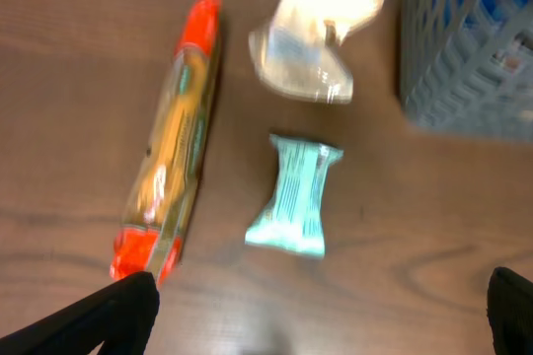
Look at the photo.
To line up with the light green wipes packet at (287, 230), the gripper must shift left.
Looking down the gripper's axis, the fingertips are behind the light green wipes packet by 21 cm.
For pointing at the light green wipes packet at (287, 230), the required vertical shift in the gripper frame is down.
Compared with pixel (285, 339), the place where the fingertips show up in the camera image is higher.
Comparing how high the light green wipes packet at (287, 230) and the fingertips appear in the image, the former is higher.
